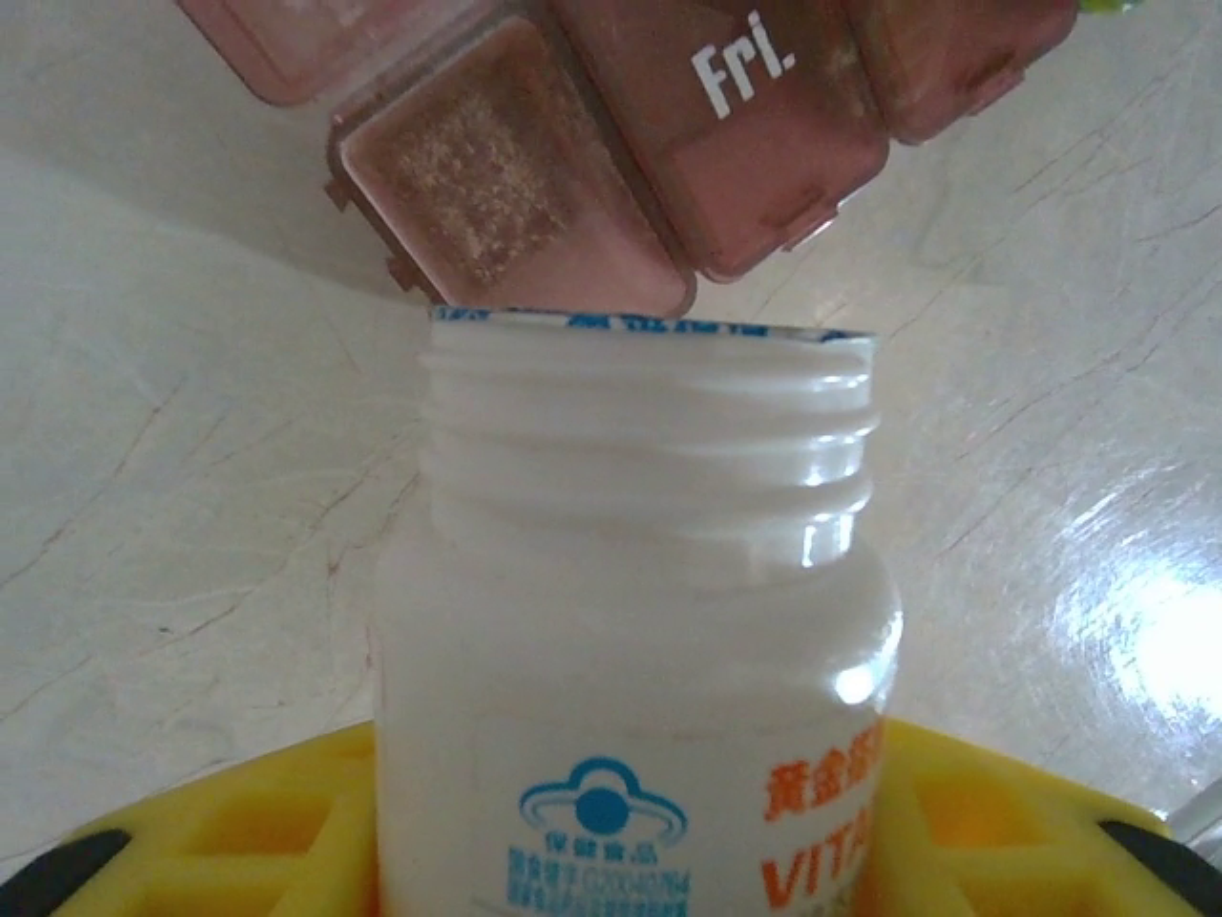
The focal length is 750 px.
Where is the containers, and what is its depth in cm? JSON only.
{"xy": [764, 115], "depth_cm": 8.2}
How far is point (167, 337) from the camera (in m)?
0.093
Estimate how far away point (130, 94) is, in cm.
8.3
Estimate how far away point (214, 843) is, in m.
0.064
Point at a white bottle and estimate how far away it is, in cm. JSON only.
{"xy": [631, 650], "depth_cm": 5.1}
